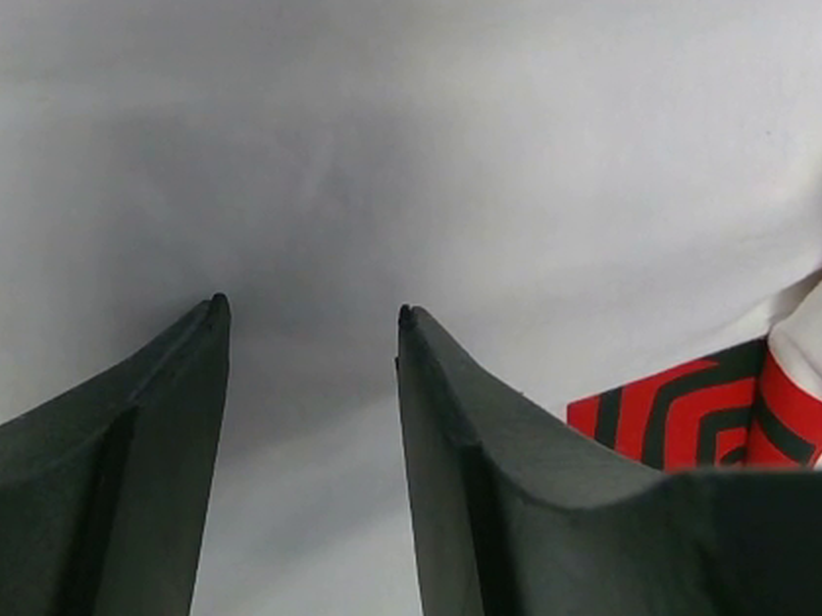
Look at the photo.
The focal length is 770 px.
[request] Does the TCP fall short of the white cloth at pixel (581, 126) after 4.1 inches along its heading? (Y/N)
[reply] N.
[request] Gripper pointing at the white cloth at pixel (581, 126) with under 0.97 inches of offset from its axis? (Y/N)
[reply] N.
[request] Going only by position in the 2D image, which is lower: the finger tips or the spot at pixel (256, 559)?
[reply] The spot at pixel (256, 559).
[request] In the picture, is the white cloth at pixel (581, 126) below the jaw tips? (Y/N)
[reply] N.
